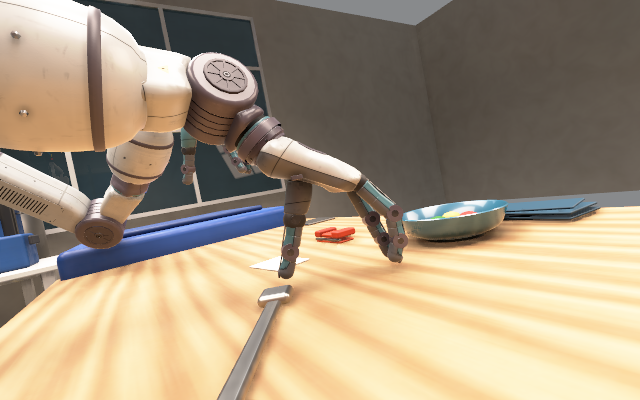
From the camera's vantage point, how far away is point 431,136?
6.98 metres

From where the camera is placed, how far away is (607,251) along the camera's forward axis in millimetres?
339

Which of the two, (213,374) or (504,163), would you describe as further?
(504,163)

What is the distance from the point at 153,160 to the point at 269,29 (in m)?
4.98

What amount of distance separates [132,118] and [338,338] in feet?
0.92

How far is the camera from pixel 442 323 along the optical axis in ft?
0.83

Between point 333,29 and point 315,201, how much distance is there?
10.391ft

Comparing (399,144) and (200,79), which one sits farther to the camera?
(399,144)

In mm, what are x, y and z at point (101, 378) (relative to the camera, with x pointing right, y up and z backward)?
(-186, -152, -268)

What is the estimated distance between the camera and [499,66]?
5671mm

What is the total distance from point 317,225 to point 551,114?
576.6cm

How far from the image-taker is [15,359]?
13.80 inches

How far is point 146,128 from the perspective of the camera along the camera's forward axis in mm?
348

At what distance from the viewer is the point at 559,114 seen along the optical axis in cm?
506.1

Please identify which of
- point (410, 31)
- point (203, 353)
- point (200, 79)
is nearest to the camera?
point (203, 353)

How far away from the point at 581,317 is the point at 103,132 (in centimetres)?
42.0

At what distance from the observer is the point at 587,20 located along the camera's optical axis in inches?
180.43

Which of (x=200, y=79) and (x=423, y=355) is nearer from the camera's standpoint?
(x=423, y=355)

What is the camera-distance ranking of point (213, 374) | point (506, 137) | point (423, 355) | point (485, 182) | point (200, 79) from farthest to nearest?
point (485, 182) > point (506, 137) > point (200, 79) > point (213, 374) > point (423, 355)

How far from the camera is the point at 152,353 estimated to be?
29.8cm

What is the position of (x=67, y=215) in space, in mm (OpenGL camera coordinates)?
(-665, -41, -828)

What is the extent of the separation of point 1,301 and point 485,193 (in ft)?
24.07

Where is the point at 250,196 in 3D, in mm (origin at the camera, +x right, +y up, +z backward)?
(-997, 50, -4512)
